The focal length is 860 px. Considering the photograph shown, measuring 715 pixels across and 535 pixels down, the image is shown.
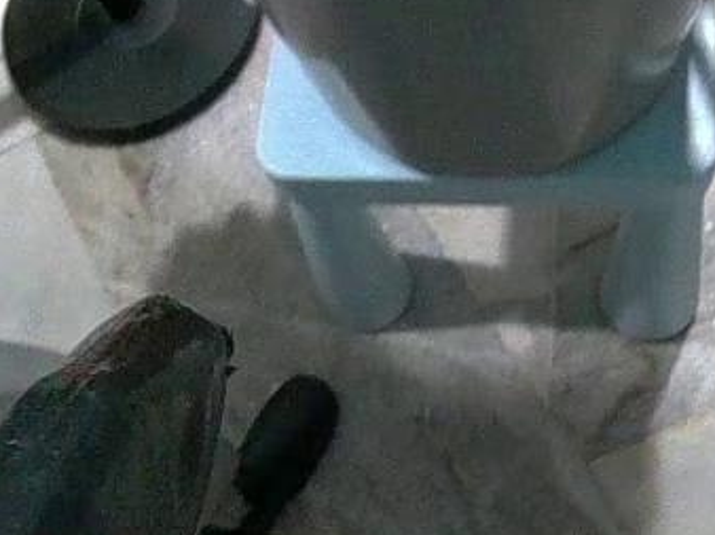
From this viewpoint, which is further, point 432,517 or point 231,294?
point 231,294

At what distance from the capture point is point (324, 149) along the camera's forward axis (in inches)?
22.07

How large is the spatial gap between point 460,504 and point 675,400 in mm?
208

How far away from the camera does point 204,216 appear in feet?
2.87

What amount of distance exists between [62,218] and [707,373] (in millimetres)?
656

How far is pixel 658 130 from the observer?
1.654 feet

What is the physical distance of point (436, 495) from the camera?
736 millimetres

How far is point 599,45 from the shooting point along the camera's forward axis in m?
0.40

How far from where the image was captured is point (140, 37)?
3.078 ft

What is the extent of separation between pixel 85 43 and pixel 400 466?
566mm

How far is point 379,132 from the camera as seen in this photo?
1.646 feet

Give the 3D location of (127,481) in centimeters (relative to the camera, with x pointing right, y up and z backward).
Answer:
(-1.9, -1.8, -7.2)

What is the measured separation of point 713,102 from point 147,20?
0.64 m

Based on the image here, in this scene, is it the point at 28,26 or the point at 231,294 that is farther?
the point at 28,26

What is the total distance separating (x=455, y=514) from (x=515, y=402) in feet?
0.36

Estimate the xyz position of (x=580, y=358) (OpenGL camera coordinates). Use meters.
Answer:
(0.199, -0.082, -0.740)

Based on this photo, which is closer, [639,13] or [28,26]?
[639,13]

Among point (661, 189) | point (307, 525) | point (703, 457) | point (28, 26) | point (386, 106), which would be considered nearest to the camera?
point (386, 106)

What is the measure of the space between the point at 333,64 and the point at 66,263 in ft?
1.82

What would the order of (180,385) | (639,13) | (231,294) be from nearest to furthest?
(180,385), (639,13), (231,294)

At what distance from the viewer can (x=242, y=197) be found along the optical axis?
87.2cm

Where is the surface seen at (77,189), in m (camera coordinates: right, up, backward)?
(-0.289, 0.079, -0.923)

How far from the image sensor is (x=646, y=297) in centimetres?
67.3
